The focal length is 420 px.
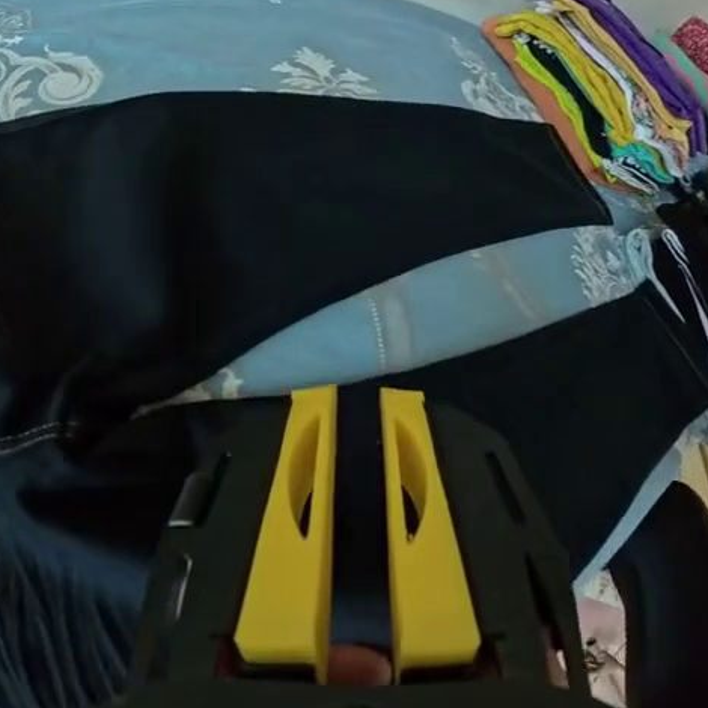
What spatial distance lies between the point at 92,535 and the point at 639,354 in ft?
2.821

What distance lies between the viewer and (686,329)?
2.399ft

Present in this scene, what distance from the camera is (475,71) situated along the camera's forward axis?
0.880 meters

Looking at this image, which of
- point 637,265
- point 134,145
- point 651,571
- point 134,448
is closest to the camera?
point 134,448

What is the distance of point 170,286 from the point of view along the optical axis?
389 mm

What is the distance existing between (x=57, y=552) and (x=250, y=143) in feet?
1.596

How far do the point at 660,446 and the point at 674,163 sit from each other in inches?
30.08

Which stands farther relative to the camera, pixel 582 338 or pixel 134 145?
pixel 582 338

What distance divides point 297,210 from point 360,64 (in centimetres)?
42.1

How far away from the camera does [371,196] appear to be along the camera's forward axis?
0.556 m

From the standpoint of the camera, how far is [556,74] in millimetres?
860

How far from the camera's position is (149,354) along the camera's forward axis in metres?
0.358

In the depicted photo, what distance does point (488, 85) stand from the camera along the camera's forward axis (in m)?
0.878

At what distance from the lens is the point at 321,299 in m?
0.469

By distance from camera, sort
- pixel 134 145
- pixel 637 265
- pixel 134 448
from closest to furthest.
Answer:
1. pixel 134 448
2. pixel 134 145
3. pixel 637 265

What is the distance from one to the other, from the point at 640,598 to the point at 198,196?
92.1cm

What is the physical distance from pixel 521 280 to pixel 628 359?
0.864 ft

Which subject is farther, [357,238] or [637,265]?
[637,265]

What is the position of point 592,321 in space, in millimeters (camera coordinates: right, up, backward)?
(414, 66, -673)

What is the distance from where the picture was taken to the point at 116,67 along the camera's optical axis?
473 millimetres

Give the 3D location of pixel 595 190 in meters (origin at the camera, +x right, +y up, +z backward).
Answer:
(0.564, 0.401, -0.879)

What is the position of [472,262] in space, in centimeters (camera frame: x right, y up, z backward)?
(17.1, 13.5, -60.1)
